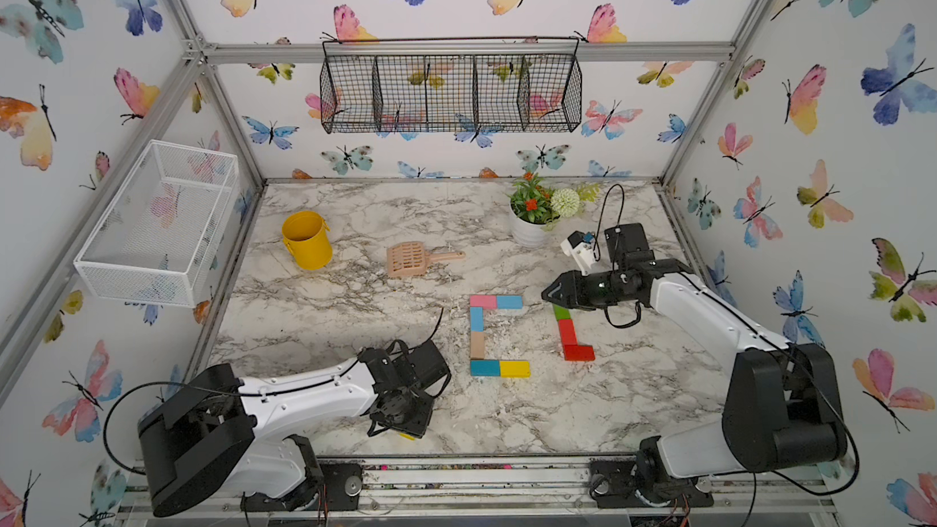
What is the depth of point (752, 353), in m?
0.456
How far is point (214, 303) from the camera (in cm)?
104.2
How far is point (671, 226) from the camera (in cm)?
115.7
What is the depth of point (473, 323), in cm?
95.4
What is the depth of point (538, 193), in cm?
97.5
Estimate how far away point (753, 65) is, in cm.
92.7
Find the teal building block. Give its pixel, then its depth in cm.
(484, 367), 89.0 cm
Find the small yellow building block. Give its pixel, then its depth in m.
(509, 369), 0.885 m
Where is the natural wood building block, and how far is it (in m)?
(477, 340), 0.925 m
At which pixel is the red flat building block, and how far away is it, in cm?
(567, 333), 93.7 cm
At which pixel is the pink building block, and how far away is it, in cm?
(476, 301), 98.2 cm
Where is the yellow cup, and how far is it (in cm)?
(306, 234), 98.5 cm
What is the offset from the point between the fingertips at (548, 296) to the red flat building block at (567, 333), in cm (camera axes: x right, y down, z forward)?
5.9, 9.2, 6.4
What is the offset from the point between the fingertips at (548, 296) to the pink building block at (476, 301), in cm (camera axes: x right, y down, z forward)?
-13.6, 3.1, 10.8
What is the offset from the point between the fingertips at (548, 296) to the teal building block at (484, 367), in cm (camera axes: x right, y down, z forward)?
-12.8, 15.1, 1.7
